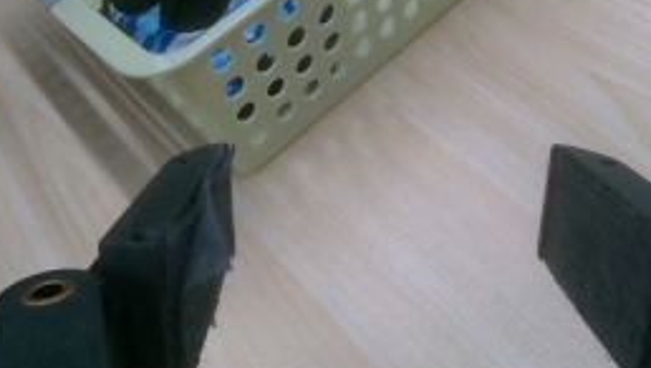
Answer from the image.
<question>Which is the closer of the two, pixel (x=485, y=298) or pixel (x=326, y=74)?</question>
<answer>pixel (x=485, y=298)</answer>
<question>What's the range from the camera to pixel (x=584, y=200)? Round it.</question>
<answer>about 0.08m</answer>
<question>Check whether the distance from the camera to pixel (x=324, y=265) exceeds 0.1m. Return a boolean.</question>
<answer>true</answer>
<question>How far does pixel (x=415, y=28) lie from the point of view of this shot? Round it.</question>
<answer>about 0.25m</answer>
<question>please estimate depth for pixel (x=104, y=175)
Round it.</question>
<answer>about 0.26m</answer>
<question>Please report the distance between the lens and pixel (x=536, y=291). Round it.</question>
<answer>about 0.19m</answer>
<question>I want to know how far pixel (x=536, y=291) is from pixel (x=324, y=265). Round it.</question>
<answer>about 0.08m</answer>
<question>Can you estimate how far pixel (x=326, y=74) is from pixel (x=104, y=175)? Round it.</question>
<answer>about 0.12m</answer>
